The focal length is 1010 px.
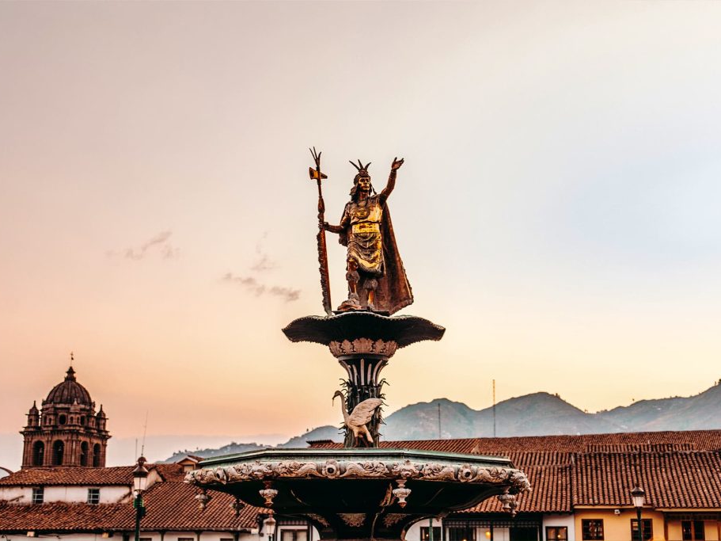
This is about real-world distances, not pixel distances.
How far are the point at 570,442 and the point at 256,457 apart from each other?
5934 centimetres

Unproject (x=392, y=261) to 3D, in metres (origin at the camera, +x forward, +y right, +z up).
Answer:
(17.03, 0.53, 0.15)

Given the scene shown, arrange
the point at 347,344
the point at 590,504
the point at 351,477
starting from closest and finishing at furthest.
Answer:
1. the point at 351,477
2. the point at 347,344
3. the point at 590,504

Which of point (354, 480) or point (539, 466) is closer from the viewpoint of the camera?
point (354, 480)

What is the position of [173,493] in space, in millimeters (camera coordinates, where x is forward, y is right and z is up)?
(56705, -10447, -12484)

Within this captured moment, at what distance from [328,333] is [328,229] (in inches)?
69.9

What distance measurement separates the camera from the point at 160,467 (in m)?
68.9

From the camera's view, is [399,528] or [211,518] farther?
[211,518]

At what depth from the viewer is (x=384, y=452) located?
1297cm

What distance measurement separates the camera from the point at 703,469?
47069mm

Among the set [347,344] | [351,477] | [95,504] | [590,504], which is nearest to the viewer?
[351,477]

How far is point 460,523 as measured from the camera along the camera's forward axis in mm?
46895

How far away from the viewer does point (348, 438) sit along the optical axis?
49.4 ft

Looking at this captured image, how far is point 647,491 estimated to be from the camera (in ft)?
150

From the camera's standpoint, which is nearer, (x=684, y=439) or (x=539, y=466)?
(x=539, y=466)

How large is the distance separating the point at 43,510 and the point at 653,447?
37230 mm

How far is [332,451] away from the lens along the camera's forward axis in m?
13.0

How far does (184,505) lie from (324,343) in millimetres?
40525

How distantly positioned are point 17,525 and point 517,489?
160 feet

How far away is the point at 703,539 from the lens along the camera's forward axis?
4391cm

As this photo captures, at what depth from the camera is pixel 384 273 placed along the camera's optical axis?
16.8 meters

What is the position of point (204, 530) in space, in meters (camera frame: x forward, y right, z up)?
(51.53, -7.92, -13.19)

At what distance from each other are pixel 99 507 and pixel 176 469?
1139 centimetres
